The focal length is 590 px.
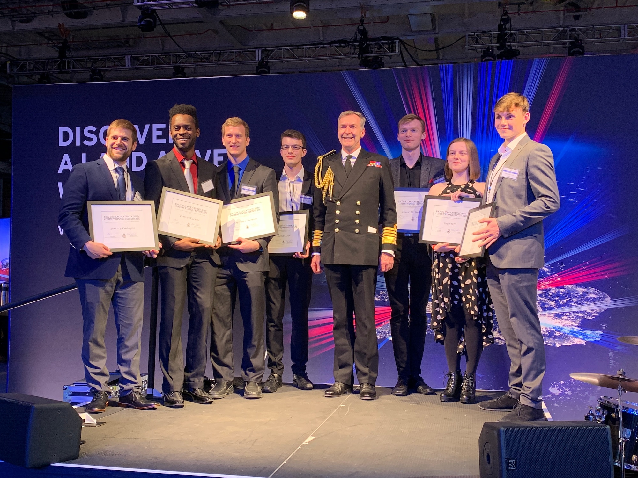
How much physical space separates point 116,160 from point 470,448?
2.82 m

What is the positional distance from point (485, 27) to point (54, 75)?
331 inches

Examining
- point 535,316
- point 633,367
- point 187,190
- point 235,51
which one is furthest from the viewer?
point 235,51

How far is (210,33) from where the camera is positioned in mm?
10719

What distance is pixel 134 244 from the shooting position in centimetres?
382

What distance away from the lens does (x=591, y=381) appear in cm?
343

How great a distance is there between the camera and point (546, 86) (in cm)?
555

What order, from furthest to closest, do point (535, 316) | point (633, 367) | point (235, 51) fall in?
1. point (235, 51)
2. point (633, 367)
3. point (535, 316)

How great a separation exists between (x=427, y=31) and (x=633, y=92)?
4.73 metres

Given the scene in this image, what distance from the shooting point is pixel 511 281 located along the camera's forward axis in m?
3.49

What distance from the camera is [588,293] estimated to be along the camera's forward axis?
550 centimetres

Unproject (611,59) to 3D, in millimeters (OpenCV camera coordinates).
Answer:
(2720, -1669, 5480)

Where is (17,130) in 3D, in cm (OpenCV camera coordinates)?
(-332, -120, 648)

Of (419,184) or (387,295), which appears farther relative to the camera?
(387,295)

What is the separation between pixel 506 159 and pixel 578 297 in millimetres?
2505

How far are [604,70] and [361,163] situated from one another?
285 cm

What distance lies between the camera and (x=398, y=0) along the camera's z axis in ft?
26.7

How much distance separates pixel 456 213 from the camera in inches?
163

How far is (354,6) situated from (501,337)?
210 inches

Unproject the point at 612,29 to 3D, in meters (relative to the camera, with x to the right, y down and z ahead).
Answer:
(4.57, -3.28, 9.19)

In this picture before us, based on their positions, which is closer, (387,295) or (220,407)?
(220,407)

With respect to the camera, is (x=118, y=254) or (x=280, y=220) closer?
(x=118, y=254)

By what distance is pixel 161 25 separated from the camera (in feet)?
31.0
